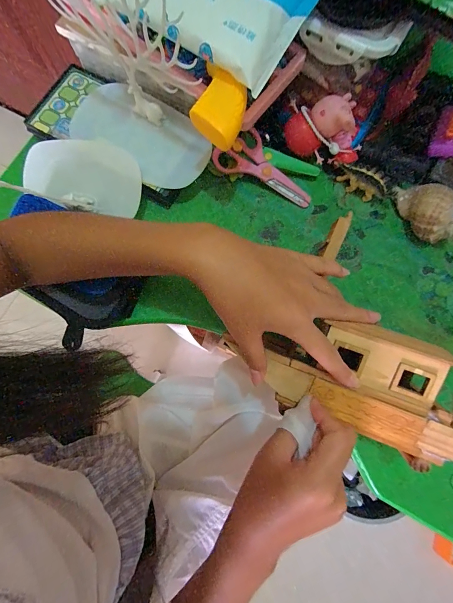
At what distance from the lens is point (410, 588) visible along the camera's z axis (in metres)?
0.835

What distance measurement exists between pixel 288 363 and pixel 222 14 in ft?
0.952

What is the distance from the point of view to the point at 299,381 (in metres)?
0.250

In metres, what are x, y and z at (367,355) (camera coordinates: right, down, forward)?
(0.115, 0.044, 0.243)

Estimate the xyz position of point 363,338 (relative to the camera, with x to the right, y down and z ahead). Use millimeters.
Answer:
(112, 30, 244)

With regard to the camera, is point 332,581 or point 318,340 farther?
point 332,581

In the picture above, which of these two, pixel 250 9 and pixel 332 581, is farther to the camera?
pixel 332 581

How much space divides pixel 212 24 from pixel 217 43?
0.015 m

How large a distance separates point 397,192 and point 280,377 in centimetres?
25.9

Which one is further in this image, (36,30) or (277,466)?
(36,30)

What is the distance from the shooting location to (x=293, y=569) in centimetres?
97.7

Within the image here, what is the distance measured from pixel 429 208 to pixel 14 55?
1.245m

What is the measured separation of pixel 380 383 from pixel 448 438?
0.064 metres

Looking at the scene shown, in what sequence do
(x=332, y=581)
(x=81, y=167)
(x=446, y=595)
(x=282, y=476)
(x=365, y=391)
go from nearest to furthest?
(x=282, y=476)
(x=365, y=391)
(x=81, y=167)
(x=446, y=595)
(x=332, y=581)

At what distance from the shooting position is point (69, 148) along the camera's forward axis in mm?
334

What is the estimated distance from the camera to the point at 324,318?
0.801 ft

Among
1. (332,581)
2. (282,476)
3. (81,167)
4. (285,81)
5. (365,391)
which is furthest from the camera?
(332,581)

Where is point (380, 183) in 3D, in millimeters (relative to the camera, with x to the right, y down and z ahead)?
(170, -130, 330)

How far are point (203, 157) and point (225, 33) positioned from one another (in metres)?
0.111

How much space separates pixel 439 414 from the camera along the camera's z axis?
23.6cm

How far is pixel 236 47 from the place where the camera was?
24.4 centimetres

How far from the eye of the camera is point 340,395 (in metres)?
0.245

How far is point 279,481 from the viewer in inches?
8.32
